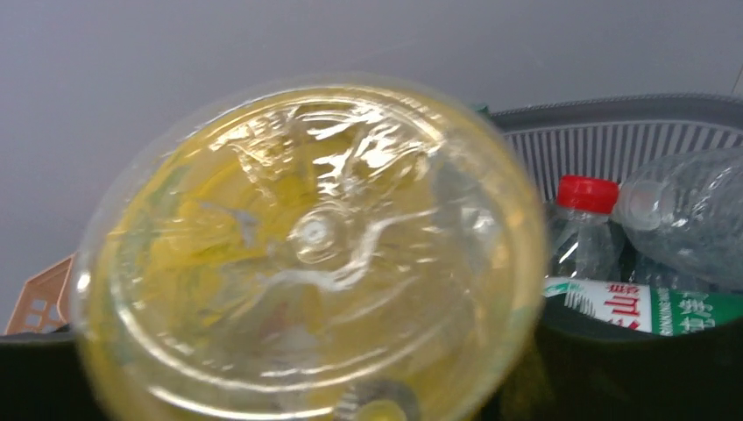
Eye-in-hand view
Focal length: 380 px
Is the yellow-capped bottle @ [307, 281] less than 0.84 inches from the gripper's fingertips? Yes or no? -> no
